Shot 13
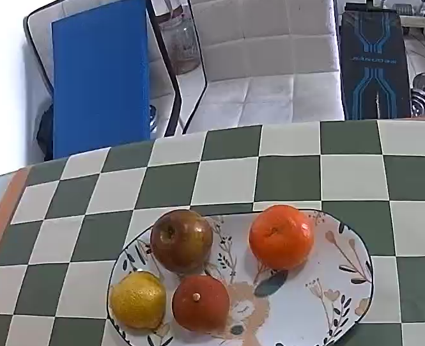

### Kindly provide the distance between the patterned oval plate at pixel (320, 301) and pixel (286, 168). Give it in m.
About 0.183m

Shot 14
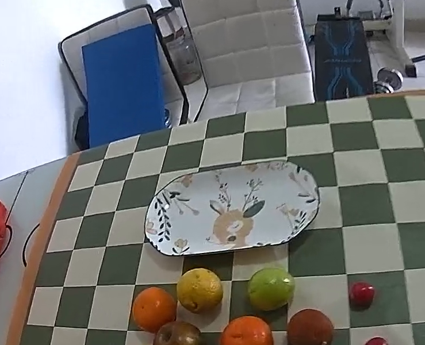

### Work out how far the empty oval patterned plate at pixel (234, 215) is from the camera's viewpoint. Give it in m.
About 0.532m

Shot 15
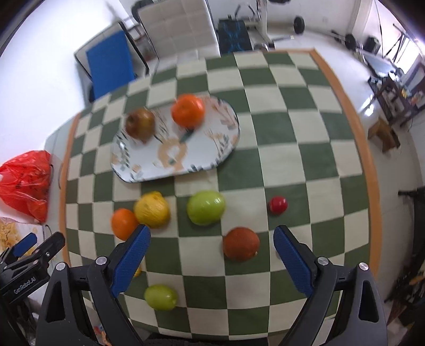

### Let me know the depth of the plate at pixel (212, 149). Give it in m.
About 0.285m

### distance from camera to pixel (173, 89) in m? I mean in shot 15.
About 0.345m

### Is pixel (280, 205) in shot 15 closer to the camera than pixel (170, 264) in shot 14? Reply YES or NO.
YES

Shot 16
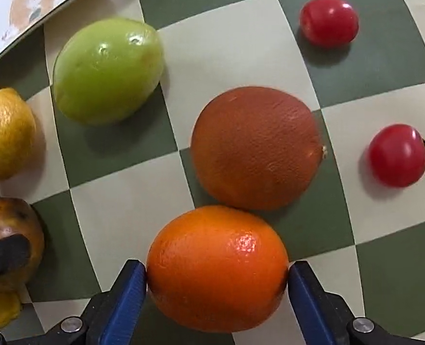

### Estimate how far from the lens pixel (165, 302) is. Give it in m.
About 0.107m

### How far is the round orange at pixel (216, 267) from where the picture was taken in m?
About 0.099m

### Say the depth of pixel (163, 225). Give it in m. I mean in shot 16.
About 0.160m

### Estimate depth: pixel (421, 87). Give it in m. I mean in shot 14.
About 1.625m

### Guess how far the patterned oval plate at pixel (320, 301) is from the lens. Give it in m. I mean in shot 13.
About 0.345m

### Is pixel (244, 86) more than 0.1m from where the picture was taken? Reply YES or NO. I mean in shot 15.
YES

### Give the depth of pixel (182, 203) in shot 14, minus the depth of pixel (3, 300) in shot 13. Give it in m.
0.109m

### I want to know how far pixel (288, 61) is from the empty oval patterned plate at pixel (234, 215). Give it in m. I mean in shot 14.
About 0.861m

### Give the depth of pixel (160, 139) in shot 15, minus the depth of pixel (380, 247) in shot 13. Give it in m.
-0.064m

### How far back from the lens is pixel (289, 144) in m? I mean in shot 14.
About 0.605m

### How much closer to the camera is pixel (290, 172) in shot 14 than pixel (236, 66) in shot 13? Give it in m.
0.605m

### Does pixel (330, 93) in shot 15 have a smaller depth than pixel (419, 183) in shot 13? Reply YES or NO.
YES

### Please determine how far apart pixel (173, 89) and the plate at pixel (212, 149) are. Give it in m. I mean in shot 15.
About 0.199m

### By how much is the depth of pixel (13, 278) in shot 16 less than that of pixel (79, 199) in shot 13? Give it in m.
0.401m

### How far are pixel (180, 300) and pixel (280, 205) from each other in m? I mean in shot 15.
About 0.252m

